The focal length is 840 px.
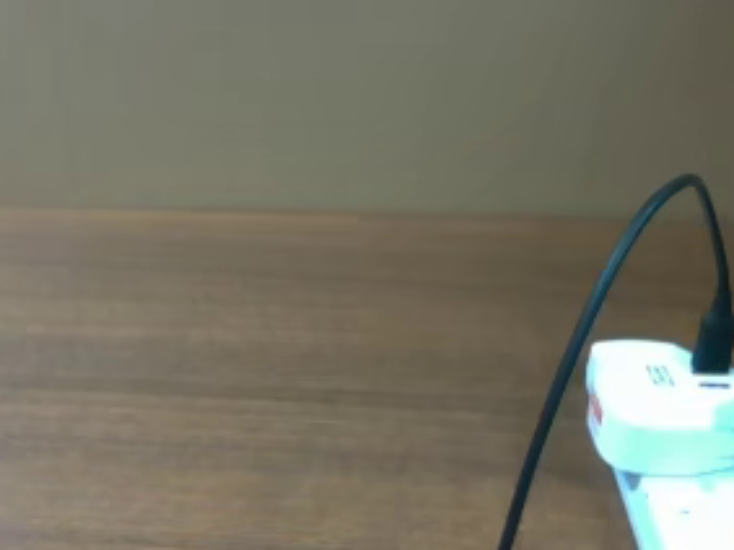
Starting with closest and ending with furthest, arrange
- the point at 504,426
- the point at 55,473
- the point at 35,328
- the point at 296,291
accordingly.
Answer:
1. the point at 55,473
2. the point at 504,426
3. the point at 35,328
4. the point at 296,291

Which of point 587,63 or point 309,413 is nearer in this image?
point 309,413

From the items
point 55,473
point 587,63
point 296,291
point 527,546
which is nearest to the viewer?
point 527,546

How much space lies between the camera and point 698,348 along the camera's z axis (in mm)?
355

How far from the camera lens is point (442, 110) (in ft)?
2.00

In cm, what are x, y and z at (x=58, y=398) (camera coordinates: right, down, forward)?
(-15.8, 6.3, 43.0)

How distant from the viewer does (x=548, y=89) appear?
60.3cm

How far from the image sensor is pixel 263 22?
579 millimetres

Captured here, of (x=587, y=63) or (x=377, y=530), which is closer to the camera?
(x=377, y=530)

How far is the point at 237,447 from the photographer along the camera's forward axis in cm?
39.7

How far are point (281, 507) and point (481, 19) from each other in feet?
1.21

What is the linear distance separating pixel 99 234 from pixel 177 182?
72 mm

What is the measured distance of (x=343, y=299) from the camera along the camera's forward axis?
0.52 m

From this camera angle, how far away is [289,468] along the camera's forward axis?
38.5cm

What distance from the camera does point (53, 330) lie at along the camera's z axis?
486mm

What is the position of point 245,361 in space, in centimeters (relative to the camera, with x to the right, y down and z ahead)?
(-6.7, 4.7, 46.2)

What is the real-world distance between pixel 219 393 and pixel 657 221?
37.3 cm

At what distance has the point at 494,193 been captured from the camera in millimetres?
641

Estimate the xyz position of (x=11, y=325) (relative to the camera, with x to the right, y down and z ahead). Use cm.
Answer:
(-20.9, 3.0, 49.1)

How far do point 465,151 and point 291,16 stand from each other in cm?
16.1

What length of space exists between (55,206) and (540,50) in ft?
1.25

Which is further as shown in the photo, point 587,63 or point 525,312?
point 587,63

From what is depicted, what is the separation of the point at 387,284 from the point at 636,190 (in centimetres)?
22.5
